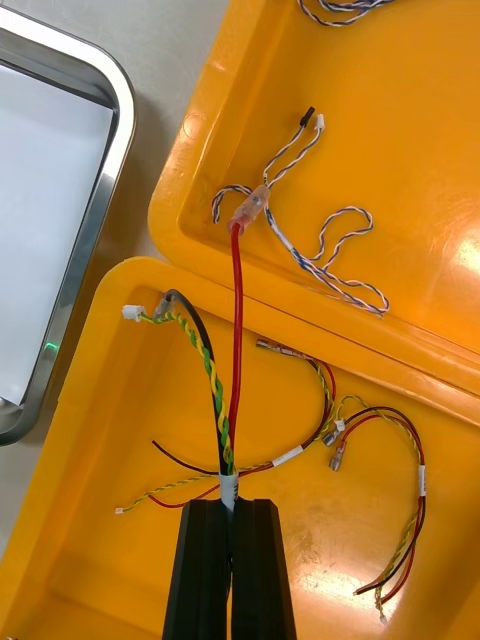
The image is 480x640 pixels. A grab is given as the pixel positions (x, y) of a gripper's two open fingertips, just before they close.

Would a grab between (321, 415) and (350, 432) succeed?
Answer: Yes

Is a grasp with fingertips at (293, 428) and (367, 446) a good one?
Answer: No

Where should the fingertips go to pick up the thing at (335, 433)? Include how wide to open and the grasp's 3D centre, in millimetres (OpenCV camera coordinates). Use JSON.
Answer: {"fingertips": [[318, 456], [350, 403]], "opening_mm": 45, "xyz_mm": [72, 77, 275]}

